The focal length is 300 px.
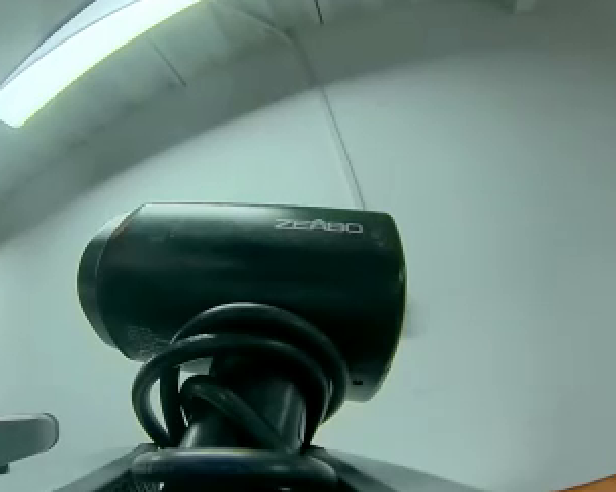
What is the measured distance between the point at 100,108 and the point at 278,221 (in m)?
1.751

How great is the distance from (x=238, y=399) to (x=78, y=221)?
162.6 centimetres

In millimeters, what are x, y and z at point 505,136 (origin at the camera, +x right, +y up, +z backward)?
(665, 371, -977)

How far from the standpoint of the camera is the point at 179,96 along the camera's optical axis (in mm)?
1376

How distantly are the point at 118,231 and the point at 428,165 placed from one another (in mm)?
1032

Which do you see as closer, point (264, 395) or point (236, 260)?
point (264, 395)

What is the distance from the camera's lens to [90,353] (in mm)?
994

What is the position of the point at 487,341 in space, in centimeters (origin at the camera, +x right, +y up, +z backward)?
(49.3, -23.9, -78.1)

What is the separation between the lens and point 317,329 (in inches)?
3.80

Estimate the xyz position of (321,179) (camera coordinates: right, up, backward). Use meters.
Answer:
(0.047, 0.224, -1.044)

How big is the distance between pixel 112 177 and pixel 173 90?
1.788ft

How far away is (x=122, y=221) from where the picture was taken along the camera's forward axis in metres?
0.107

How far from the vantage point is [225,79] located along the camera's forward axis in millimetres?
1335

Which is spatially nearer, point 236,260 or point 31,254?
point 236,260

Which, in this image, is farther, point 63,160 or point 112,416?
point 63,160

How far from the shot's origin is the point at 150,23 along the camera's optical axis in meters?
0.793

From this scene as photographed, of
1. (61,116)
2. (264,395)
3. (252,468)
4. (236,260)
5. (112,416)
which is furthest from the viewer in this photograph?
(61,116)

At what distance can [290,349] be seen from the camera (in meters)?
0.090

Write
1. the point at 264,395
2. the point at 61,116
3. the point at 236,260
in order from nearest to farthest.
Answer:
the point at 264,395 < the point at 236,260 < the point at 61,116

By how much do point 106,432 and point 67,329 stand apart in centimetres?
50.8

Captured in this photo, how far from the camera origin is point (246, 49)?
134.7 cm

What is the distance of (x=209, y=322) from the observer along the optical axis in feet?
0.294

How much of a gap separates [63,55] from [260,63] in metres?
0.827
